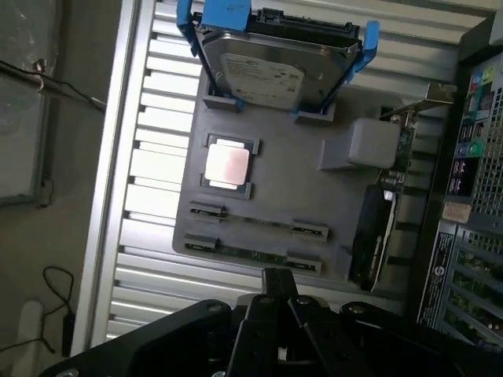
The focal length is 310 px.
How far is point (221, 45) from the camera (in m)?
0.194
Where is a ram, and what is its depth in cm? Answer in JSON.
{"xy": [247, 253], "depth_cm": 33.7}
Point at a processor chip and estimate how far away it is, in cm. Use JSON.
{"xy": [225, 165], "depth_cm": 31.8}
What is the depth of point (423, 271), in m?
0.323
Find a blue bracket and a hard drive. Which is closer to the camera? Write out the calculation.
Blue bracket: at (366, 47), depth: about 16.9 cm
Hard drive: at (275, 74), depth: about 22.6 cm
Compare the depths: 16.9 < 22.6
Closer: blue bracket
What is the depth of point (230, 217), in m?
0.332
